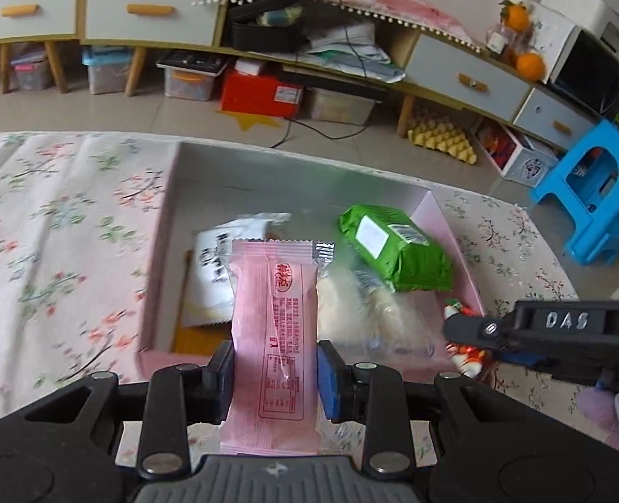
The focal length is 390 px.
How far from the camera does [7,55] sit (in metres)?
0.765

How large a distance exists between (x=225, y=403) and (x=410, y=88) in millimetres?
1144

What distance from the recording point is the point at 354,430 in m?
0.235

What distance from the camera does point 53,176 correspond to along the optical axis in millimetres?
291

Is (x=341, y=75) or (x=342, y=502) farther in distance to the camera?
(x=341, y=75)

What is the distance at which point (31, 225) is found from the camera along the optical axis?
25.2 centimetres

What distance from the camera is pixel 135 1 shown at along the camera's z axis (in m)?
0.750

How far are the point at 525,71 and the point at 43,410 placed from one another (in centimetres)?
139.0

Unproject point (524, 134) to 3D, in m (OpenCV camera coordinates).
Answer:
(0.822, -0.441, 1.254)

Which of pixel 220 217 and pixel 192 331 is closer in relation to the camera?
pixel 192 331

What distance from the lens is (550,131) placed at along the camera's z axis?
1203 millimetres

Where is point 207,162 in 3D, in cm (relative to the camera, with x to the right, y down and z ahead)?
(-8.8, -7.8, 32.2)

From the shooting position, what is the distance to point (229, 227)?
270 millimetres

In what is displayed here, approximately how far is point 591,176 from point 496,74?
712 mm

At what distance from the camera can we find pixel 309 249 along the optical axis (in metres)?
0.162

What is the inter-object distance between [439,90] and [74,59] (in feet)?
3.667

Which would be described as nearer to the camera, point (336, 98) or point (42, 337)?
point (42, 337)

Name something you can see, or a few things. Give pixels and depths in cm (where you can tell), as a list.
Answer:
- pink snack packet (274, 344): 14.1 cm
- table stand low cabinets (82, 5): 71.3 cm
- pink box (162, 271)
- blue stool (600, 189): 129.6 cm
